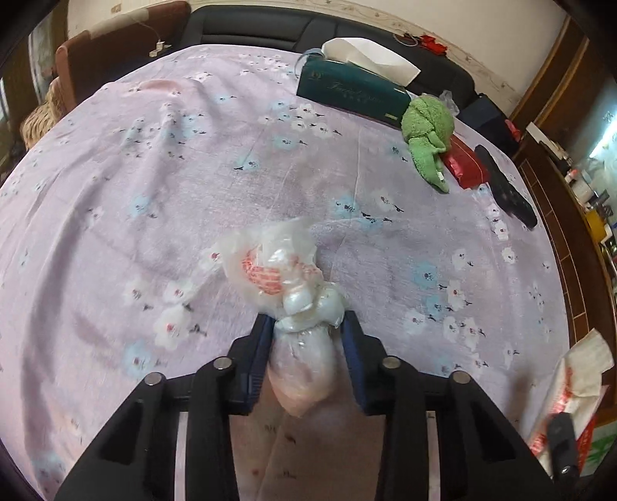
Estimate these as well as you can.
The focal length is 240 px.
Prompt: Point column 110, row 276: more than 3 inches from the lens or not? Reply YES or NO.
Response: YES

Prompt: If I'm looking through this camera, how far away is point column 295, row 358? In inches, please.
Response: Its depth is about 3.7 inches.

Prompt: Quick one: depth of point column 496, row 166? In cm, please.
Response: Estimated at 29.1 centimeters.

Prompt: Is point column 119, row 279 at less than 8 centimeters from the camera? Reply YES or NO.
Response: NO

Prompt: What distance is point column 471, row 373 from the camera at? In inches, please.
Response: About 5.3 inches.

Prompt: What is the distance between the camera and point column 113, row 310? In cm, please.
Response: About 10.5 centimeters from the camera.

